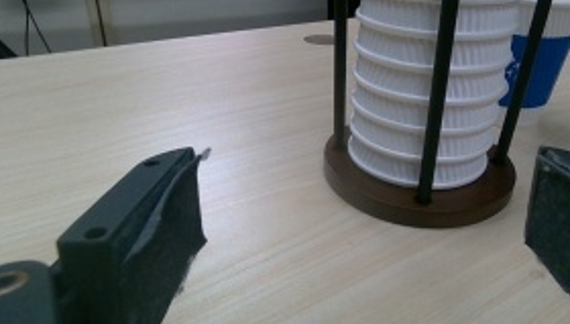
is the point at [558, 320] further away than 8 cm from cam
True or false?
True.
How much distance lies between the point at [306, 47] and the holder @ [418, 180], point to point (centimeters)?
30.6 cm.
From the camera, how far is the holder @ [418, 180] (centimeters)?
21.4 cm.
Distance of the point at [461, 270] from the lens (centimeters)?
18.6 cm.
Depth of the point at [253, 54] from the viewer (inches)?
18.2 in.
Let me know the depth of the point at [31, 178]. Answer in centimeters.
25.3 cm.
